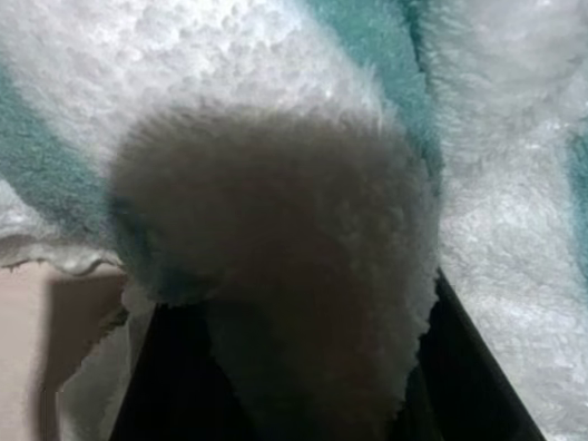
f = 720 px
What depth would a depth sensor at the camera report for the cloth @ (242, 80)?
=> 8.2 centimetres
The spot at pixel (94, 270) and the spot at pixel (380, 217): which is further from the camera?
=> the spot at pixel (94, 270)
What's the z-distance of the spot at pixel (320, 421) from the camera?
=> 8.6 centimetres
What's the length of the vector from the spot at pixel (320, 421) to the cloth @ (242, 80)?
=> 4.1 centimetres
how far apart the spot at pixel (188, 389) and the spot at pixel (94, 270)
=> 4.3 centimetres
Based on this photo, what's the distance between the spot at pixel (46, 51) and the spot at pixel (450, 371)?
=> 6.3 centimetres
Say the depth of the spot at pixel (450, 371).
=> 9.1 centimetres
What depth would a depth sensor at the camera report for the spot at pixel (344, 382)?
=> 8.6 centimetres
